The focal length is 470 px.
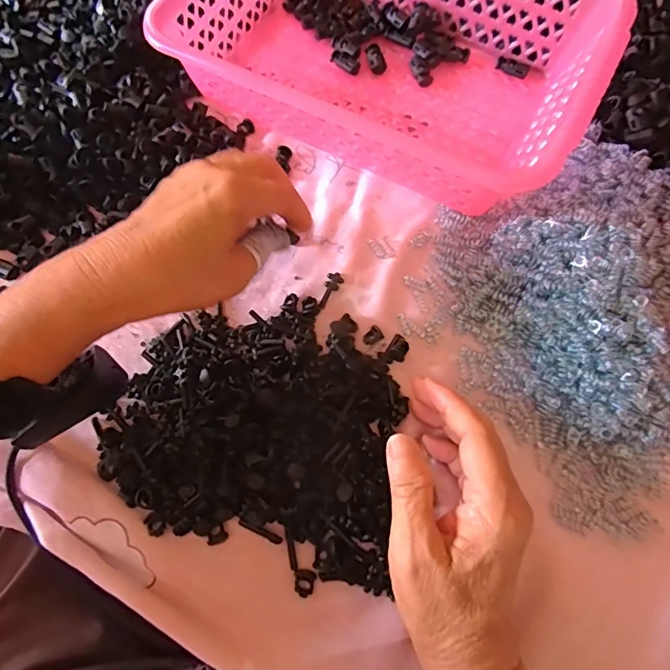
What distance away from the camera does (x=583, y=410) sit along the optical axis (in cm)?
31.3

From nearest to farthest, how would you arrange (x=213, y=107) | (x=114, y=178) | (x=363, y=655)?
(x=363, y=655) → (x=114, y=178) → (x=213, y=107)

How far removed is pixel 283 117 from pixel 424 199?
0.126m

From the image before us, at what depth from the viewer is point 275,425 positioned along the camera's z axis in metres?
0.301

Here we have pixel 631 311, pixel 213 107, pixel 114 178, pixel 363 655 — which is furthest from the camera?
pixel 213 107

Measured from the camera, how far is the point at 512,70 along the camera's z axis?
15.90 inches

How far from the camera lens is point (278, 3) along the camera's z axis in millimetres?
424

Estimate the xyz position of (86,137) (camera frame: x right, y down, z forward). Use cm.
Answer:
(-19.1, -15.1, 34.4)

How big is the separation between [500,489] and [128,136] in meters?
0.351

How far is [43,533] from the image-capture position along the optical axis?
29.6cm

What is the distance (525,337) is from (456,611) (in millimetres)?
175

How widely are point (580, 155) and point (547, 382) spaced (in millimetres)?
180

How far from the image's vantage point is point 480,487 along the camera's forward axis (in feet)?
0.815

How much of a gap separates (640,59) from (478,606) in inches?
16.71

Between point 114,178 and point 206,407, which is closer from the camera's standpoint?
point 206,407

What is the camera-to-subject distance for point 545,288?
32.4 cm

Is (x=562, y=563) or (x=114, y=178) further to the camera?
(x=114, y=178)

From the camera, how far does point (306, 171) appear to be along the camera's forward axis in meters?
0.382

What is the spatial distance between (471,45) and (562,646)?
1.461 feet

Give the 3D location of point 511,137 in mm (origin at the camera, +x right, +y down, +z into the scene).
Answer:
(140, -159, 384)

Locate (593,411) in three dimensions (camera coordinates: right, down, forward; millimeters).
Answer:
(160, 47, 310)

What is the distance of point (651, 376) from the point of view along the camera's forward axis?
0.314 metres
